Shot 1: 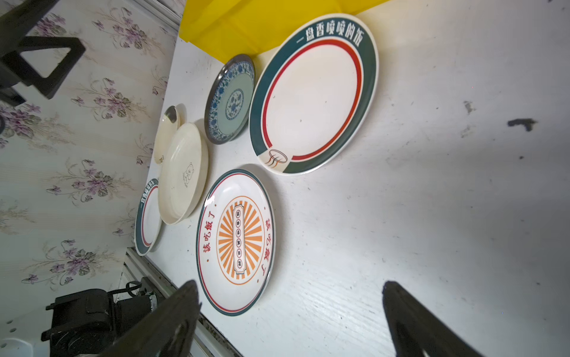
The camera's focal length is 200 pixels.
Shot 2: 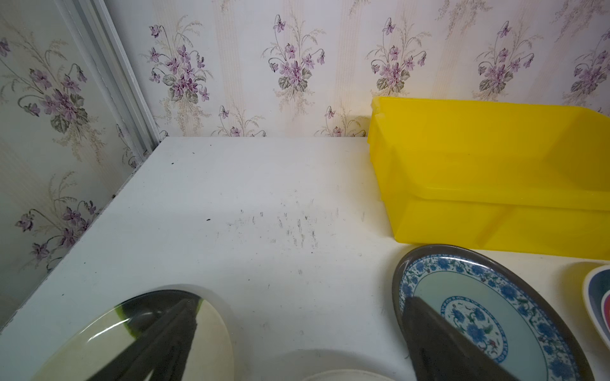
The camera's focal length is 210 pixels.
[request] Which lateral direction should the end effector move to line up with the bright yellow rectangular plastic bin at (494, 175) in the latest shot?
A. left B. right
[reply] B. right
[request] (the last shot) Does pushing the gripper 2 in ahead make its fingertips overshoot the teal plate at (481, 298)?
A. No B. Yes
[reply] A. No
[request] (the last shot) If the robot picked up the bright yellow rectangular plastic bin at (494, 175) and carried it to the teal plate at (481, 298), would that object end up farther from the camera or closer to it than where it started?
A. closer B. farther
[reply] A. closer
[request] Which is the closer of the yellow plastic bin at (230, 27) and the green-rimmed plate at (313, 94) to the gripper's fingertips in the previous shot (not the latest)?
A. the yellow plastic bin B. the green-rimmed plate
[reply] B. the green-rimmed plate
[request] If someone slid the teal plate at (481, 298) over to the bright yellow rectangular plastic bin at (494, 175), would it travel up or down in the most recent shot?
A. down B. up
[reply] B. up
